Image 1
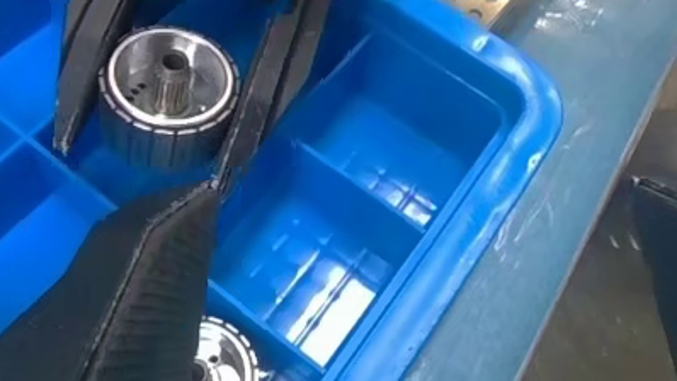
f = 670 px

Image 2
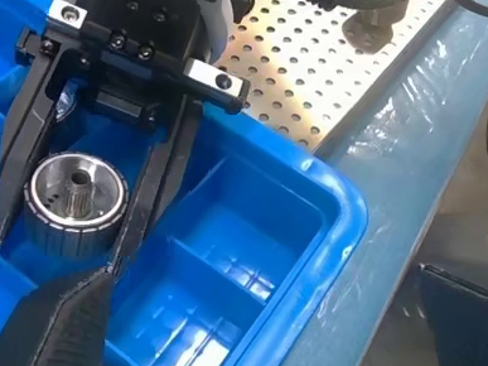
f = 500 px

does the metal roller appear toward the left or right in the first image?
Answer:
left
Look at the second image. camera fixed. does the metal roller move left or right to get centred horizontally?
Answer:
right
